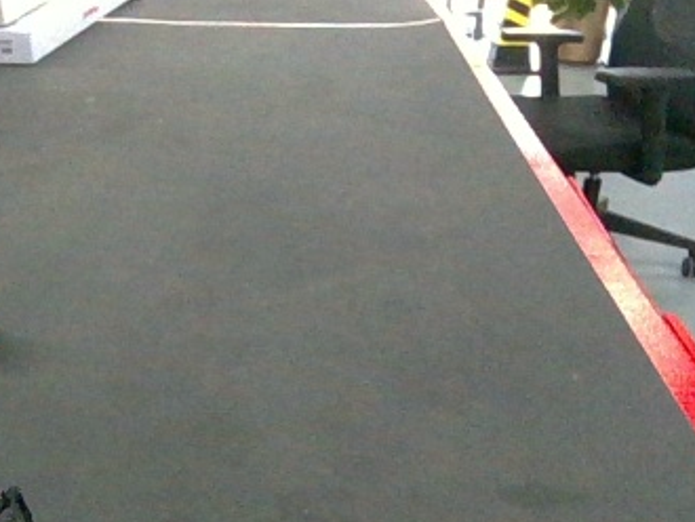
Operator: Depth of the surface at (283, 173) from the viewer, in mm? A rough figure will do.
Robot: 831 mm
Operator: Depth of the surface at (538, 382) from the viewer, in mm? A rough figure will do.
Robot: 516 mm
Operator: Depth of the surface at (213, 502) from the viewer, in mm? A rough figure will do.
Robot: 399 mm
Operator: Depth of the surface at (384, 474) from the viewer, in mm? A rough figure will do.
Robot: 426 mm
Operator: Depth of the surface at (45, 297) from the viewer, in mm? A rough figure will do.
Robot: 575 mm
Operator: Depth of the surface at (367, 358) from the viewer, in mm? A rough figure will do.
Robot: 531 mm
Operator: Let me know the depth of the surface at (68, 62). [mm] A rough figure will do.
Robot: 1175 mm
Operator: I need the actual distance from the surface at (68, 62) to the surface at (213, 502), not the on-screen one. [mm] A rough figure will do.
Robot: 927 mm
